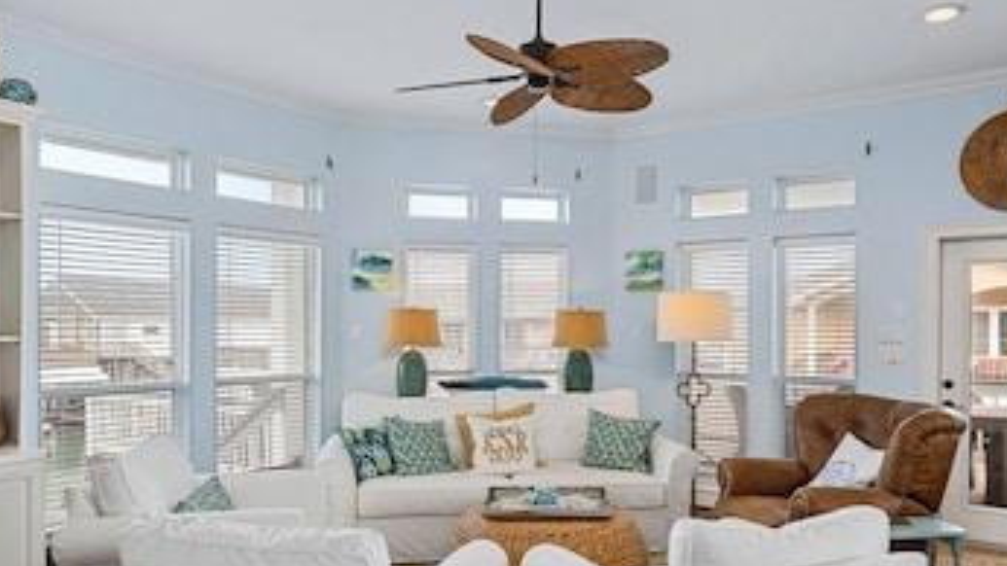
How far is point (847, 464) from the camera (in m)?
4.035
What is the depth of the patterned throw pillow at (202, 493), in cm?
352.7
